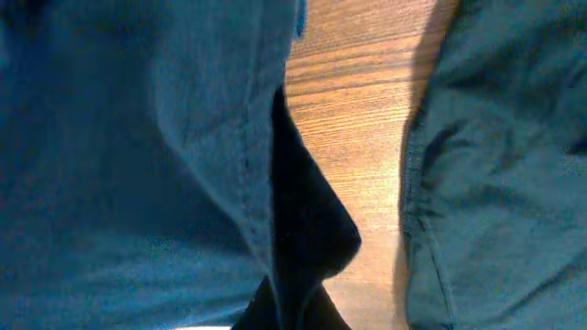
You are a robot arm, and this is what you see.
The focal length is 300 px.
Q1. What depth does the camera see the spot at pixel <414, 194> at? Give it in cm.
A1. 23.0

Q2. Tell me how far into the scene the spot at pixel <126, 79> sits, measured from the camera. Give it in cm.
A2. 23.2

Q3. From the camera's point of view, is the spot at pixel <586, 137> or the spot at pixel <79, 85> farther away?
A3. spot at pixel <79, 85>

Q4. Find the distance between the spot at pixel <168, 18> and the camera. Give it in cm.
A4. 21.4

Q5. Give me the depth of the spot at pixel <63, 209>. Give it in cm.
A5. 25.1

Q6. Camera distance of the spot at pixel <101, 176>? Give it in cm.
A6. 24.5

Q7. Estimate the real-world distance between the spot at pixel <168, 18> and the spot at pixel <414, 194>. Give it in cm.
A7. 22.6

